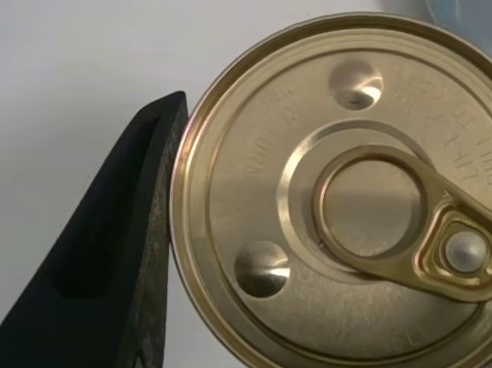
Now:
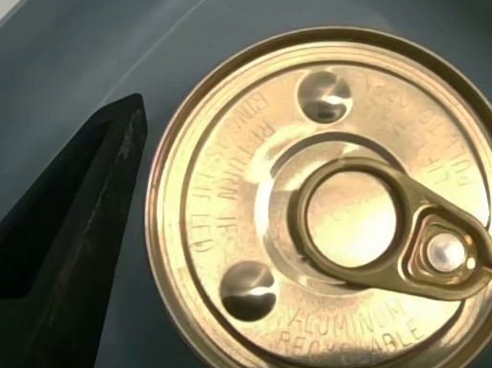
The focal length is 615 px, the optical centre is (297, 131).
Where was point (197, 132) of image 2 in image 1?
moved
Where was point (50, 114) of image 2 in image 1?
out of view
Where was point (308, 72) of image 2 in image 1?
moved
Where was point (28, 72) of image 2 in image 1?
out of view
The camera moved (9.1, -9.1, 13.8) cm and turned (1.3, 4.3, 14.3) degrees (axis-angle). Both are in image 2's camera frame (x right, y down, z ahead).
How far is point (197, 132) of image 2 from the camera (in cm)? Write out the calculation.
Same point in image 1: it moved, so can't triangulate
Estimated depth ~ 11.2 cm
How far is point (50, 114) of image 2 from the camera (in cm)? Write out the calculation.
Same point in image 1: out of view, so can't triangulate
Estimated depth ~ 14.3 cm
